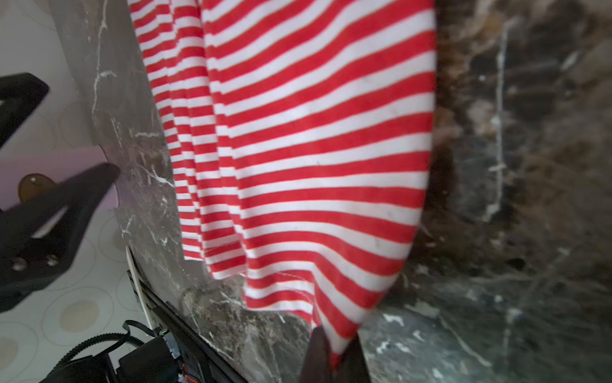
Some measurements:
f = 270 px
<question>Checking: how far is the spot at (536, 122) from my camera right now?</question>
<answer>5.7 centimeters</answer>
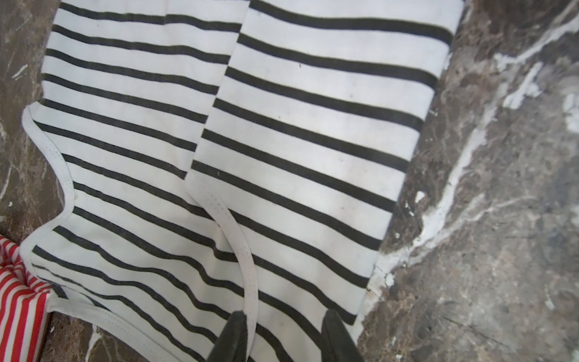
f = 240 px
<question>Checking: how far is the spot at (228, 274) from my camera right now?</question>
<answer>15.3 centimeters</answer>
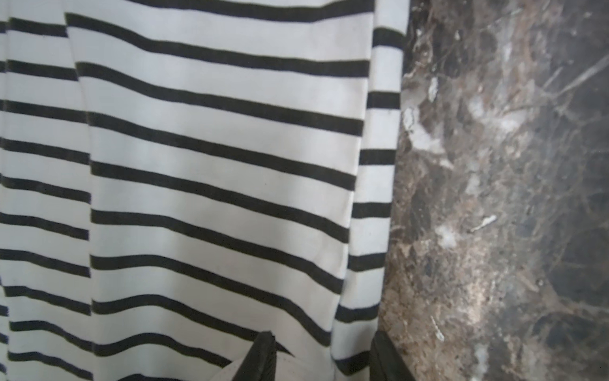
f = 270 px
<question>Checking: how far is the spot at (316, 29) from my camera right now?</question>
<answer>9.7 centimeters</answer>
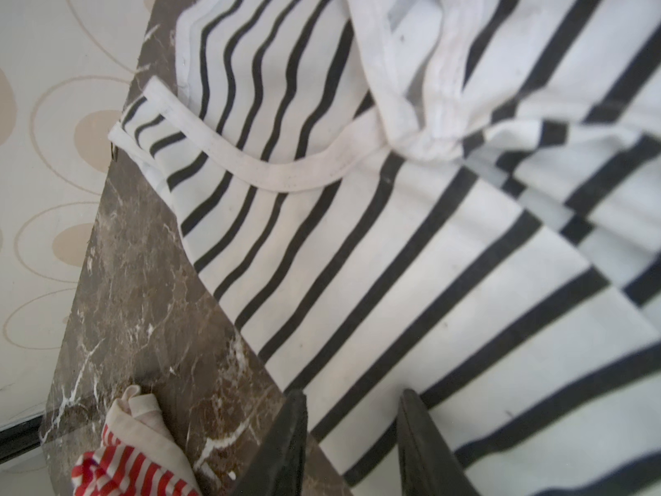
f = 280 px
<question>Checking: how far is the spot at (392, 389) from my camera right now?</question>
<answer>9.2 centimeters</answer>
